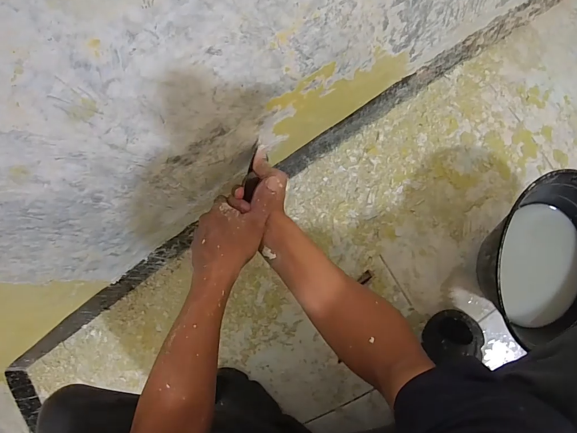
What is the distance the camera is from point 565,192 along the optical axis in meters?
0.370

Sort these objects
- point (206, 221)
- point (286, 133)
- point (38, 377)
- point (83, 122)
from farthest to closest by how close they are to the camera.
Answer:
point (38, 377)
point (286, 133)
point (206, 221)
point (83, 122)

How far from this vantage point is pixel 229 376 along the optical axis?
0.632 metres

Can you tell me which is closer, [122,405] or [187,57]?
[187,57]

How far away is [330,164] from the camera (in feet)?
2.140

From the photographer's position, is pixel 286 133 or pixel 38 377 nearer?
pixel 286 133

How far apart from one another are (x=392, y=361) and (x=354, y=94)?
0.373 meters

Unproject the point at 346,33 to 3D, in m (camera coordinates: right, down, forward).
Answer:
(0.069, -0.204, 0.353)

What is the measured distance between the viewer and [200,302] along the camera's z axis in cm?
36.7

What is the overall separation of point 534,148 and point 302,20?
537mm

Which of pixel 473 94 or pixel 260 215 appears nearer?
pixel 260 215

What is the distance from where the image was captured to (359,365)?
1.278 feet

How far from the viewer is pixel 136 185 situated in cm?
40.0

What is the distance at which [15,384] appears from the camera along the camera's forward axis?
29.04 inches

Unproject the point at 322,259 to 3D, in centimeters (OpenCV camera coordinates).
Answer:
(4.1, 5.1, 42.0)

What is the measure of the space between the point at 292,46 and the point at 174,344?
1.107 ft

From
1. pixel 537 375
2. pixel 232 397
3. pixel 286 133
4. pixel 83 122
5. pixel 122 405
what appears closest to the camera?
pixel 537 375

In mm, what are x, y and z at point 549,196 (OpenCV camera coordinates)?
(367, -30, 389)

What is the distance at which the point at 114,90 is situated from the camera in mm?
253

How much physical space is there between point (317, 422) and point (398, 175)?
19.62 inches

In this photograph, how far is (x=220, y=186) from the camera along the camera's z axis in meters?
0.530

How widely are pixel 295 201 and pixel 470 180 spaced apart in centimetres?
33.5

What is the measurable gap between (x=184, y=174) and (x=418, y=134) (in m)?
0.433
